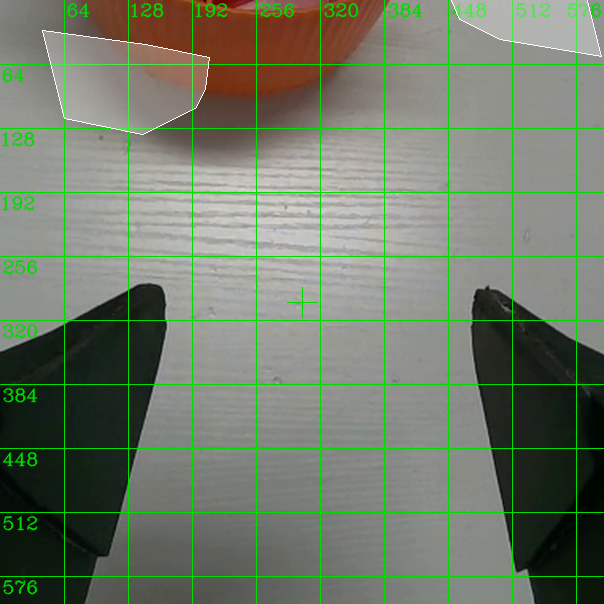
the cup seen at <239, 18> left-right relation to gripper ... left
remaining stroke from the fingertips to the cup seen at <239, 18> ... 10.4 centimeters
